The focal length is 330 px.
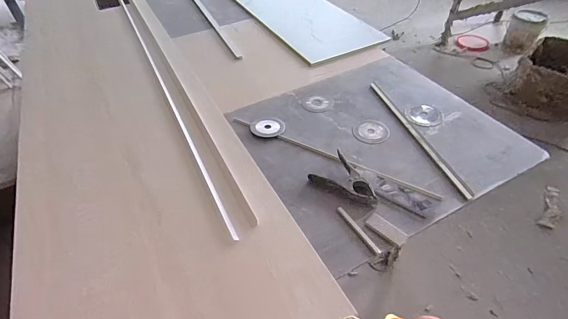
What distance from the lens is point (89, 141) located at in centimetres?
58.8

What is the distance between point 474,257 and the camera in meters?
1.42

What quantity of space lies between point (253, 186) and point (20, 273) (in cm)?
31.6

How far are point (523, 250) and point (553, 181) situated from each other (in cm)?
48.2

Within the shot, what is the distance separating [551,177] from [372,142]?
4.556ft

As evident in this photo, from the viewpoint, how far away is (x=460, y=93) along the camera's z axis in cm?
234.4

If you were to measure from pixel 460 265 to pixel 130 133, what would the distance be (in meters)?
1.39

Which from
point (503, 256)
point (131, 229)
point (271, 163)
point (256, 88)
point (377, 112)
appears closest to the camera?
point (131, 229)

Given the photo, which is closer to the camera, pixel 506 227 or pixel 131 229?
pixel 131 229

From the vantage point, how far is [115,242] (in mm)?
443

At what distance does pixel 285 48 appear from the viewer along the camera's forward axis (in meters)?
1.21

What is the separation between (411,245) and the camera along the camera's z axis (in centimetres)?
142.8

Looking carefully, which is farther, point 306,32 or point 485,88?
point 485,88

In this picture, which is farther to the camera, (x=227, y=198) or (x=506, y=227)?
(x=506, y=227)

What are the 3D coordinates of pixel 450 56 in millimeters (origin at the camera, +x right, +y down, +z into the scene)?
(1197, -739, 2392)

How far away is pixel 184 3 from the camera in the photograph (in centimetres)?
150.5

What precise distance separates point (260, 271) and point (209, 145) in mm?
242

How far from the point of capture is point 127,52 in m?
0.81

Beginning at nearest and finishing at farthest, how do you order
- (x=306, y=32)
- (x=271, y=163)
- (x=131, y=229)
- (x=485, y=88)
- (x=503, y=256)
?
(x=131, y=229)
(x=271, y=163)
(x=306, y=32)
(x=503, y=256)
(x=485, y=88)

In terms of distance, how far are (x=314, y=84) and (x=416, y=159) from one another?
41.2 centimetres

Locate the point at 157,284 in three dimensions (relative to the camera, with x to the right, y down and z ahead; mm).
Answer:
(-154, 152, 405)

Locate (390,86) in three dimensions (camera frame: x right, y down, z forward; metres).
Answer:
(0.332, -0.227, 1.038)

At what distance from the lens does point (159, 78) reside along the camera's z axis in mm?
720
